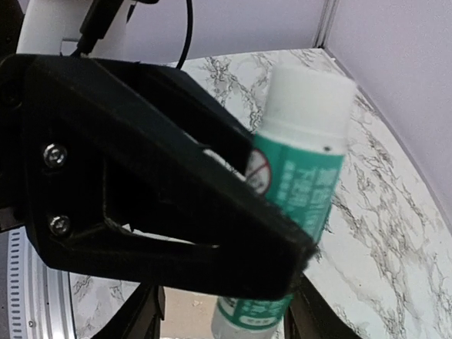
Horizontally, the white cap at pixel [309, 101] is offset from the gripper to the right.
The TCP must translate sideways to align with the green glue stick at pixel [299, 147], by 14 millimetres right.
